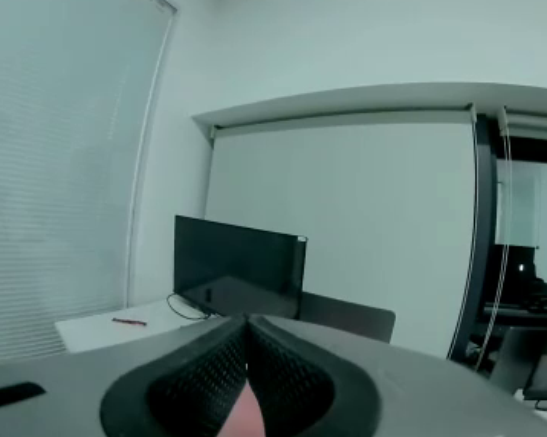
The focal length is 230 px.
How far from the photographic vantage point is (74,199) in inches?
29.85

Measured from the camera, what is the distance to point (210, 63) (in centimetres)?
118.9

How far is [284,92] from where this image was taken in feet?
3.14

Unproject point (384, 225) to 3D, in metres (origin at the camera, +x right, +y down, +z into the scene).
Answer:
(0.457, 0.033, 0.923)

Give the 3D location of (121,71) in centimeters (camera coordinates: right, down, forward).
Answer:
(-71.3, -70.0, 82.3)

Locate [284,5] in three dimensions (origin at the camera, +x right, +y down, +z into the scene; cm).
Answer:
(9.8, -117.9, 98.6)

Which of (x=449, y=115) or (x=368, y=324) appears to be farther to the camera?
(x=449, y=115)

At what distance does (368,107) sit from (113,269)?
1.43 meters

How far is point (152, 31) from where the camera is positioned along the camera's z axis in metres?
0.90

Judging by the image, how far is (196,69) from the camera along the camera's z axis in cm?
118.5

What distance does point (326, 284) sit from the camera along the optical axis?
1.02 metres

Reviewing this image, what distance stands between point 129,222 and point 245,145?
2.421 feet

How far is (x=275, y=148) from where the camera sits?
1.15 metres

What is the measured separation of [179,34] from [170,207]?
1029mm

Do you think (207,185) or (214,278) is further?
(207,185)

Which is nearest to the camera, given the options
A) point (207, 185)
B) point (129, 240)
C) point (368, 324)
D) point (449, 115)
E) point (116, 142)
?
point (368, 324)

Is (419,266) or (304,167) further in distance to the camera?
(304,167)

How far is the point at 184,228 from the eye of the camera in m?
0.97

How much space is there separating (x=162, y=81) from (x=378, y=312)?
1.42 meters

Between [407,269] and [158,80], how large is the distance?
4.864 feet

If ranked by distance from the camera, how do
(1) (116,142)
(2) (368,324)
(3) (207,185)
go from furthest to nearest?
(3) (207,185) > (1) (116,142) > (2) (368,324)

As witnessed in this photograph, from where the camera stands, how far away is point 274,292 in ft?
2.42

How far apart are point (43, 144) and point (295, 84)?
3.605 feet
